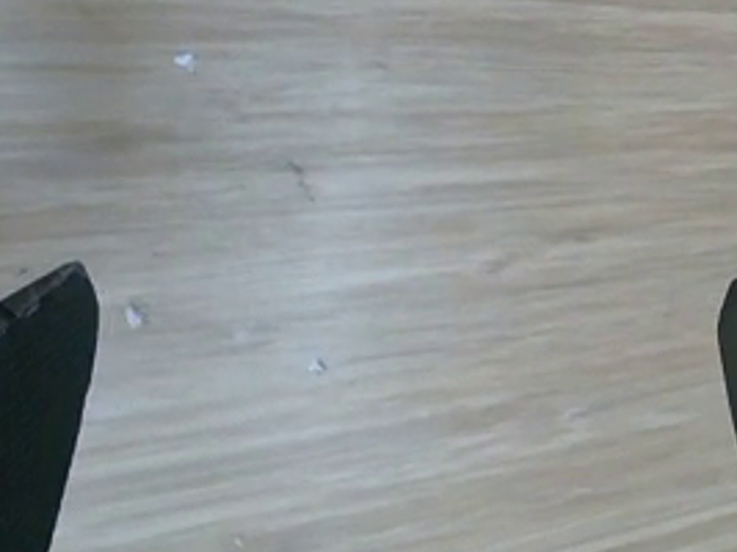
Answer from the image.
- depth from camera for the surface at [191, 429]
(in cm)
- That's 24.6 cm.
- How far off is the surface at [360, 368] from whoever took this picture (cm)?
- About 26.3 cm.
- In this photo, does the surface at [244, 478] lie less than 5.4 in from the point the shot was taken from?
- No.
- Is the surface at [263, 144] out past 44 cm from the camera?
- No.
